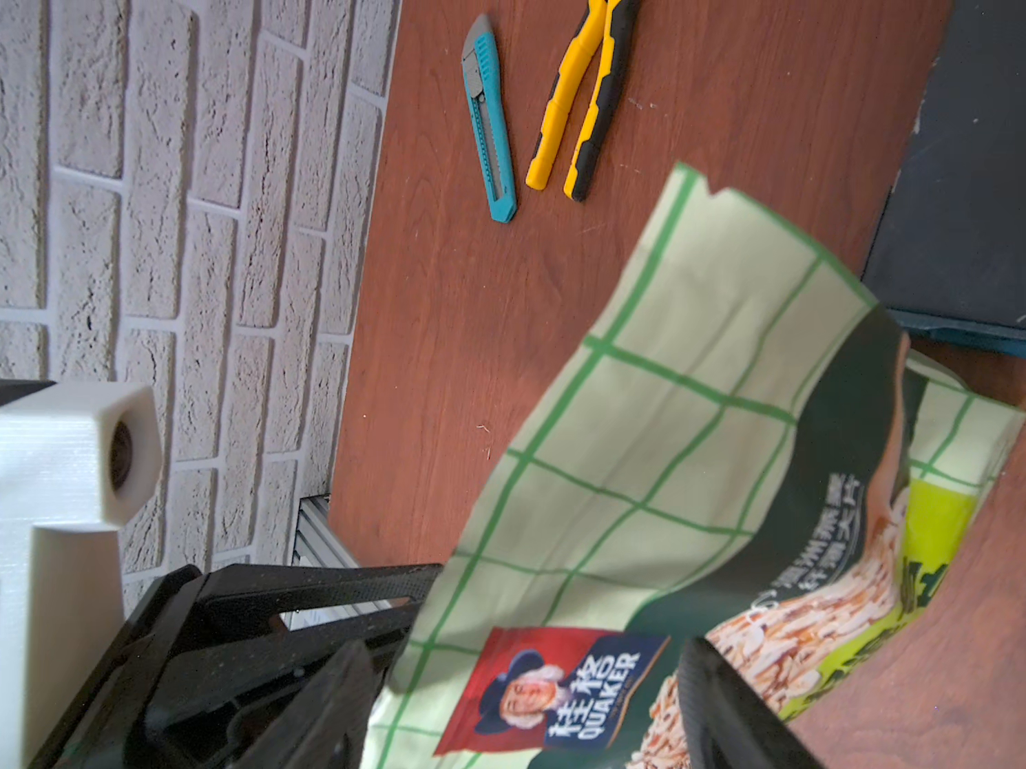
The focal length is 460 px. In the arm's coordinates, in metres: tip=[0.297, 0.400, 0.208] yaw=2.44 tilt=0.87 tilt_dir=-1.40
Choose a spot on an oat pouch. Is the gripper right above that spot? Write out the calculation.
Oat pouch: at (802, 511)
Where the gripper would land: (553, 657)
Offset right in the image: about 0.042 m
Offset up in the image: about 0.030 m
Image right, in the arm's axes = (cos(yaw), sin(yaw)) = (cos(2.44), sin(2.44)) = (-0.764, 0.645)
Image up, in the arm's axes = (-sin(yaw), cos(yaw)) = (-0.645, -0.764)
Move = offset right * image right + offset up * image up = 0.042 * (-0.764, 0.645) + 0.030 * (-0.645, -0.764) = (-0.051, 0.004) m
Target = tip + move = (0.297, 0.400) + (-0.051, 0.004) = (0.246, 0.404) m
Length of the move = sqrt((-0.051)^2 + 0.004^2) = 0.051 m
Lined up (within 0.02 m)? 0.051 >= 0.02, so no
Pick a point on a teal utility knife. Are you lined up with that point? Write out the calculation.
Teal utility knife: at (480, 69)
Where the gripper would land: (553, 657)
Offset right in the image: about -0.208 m
Offset up in the image: about 0.317 m
Image right, in the arm's axes = (cos(yaw), sin(yaw)) = (cos(2.44), sin(2.44)) = (-0.764, 0.645)
Image up, in the arm's axes = (-sin(yaw), cos(yaw)) = (-0.645, -0.764)
Move = offset right * image right + offset up * image up = -0.208 * (-0.764, 0.645) + 0.317 * (-0.645, -0.764) = (-0.046, -0.376) m
Target = tip + move = (0.297, 0.400) + (-0.046, -0.376) = (0.251, 0.024) m
Length of the move = sqrt((-0.046)^2 + (-0.376)^2) = 0.379 m
Lined up (within 0.02 m)? 0.379 >= 0.02, so no
